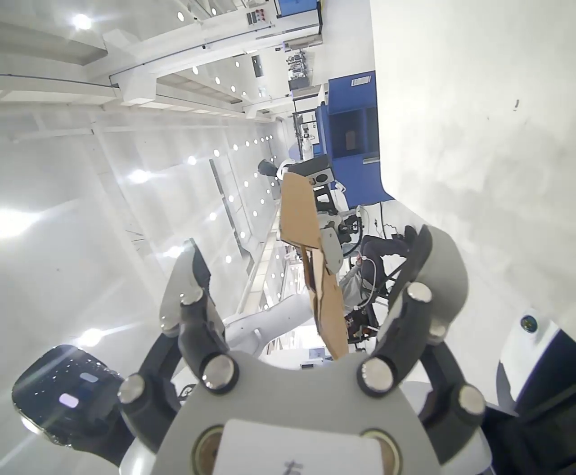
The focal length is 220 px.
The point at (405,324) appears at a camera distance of 69mm.
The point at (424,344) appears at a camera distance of 66mm.
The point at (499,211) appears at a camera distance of 267mm.
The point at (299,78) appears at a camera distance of 5648mm.
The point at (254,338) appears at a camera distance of 594mm.
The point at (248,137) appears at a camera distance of 6952mm.
